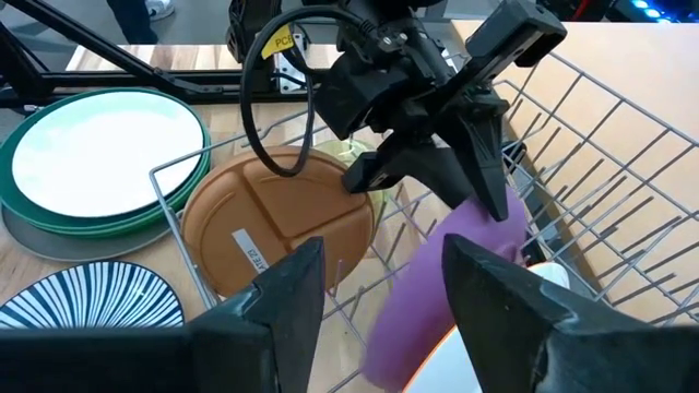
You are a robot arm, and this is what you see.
How far must the fingertips go to be at the brown plate located at (256, 212)?
A) 0.216 metres
B) 0.127 metres
A)
How much more must the gripper move forward for its fingers to be level with the blue-striped plate located at (107, 294)?
A) 0.130 metres
B) 0.246 metres
B)
In the hand cam, gripper up or down to aim squarely at the blue-striped plate located at (107, 294)?
A) down
B) up
A)
Which way to the blue-striped plate located at (107, 294) from the tool tip, left or right?
A) left
B) right
A)
